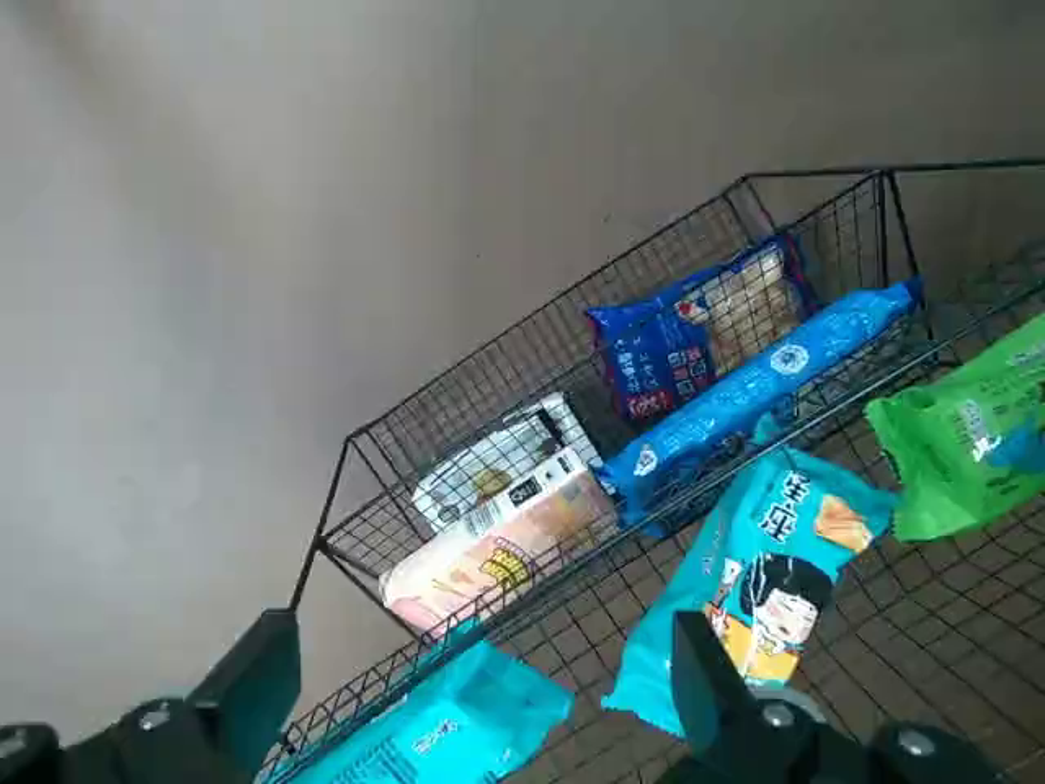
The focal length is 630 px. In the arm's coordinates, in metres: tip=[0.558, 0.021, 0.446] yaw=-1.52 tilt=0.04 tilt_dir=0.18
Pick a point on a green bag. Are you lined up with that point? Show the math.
Green bag: at (964, 436)
Where the gripper would land: (519, 425)
Offset right in the image: about 0.150 m
Offset up in the image: about 0.036 m
Image right, in the arm's axes = (cos(yaw), sin(yaw)) = (cos(-1.52), sin(-1.52)) = (0.051, -0.999)
Image up, in the arm's axes = (-sin(yaw), cos(yaw)) = (0.999, 0.051)
Move = offset right * image right + offset up * image up = 0.150 * (0.051, -0.999) + 0.036 * (0.999, 0.051) = (0.044, -0.148) m
New position = tip + move = (0.558, 0.021) + (0.044, -0.148) = (0.602, -0.127) m
Distance to move = sqrt(0.044^2 + (-0.148)^2) = 0.154 m
Lined up (within 0.02 m)? 0.154 >= 0.02, so no
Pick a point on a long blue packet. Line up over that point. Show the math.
Long blue packet: at (665, 456)
Where the gripper would land: (519, 425)
Offset right in the image: about 0.092 m
Offset up in the image: about 0.000 m
Image right, in the arm's axes = (cos(yaw), sin(yaw)) = (cos(-1.52), sin(-1.52)) = (0.051, -0.999)
Image up, in the arm's axes = (-sin(yaw), cos(yaw)) = (0.999, 0.051)
Move = offset right * image right + offset up * image up = 0.092 * (0.051, -0.999) + 0.000 * (0.999, 0.051) = (0.005, -0.092) m
New position = tip + move = (0.558, 0.021) + (0.005, -0.092) = (0.563, -0.071) m
Distance to move = sqrt(0.005^2 + (-0.092)^2) = 0.092 m
Lined up before the move (within 0.02 m)? 0.092 >= 0.02, so no
